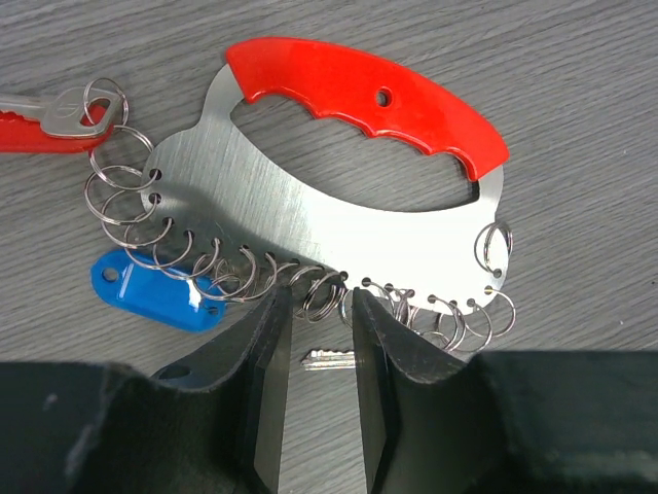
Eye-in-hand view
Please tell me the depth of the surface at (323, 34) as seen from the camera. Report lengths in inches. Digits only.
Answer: 5.9
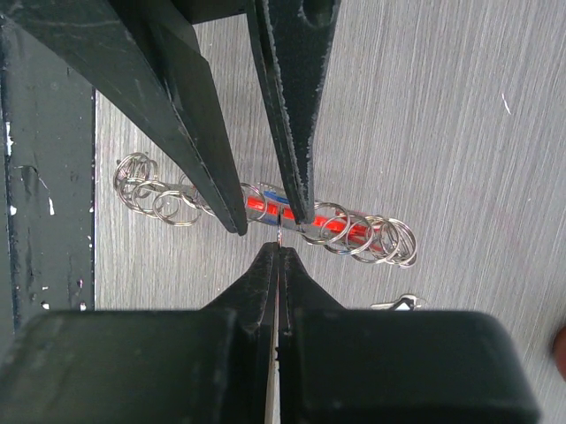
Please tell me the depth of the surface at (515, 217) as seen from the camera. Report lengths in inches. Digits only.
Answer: 15.0
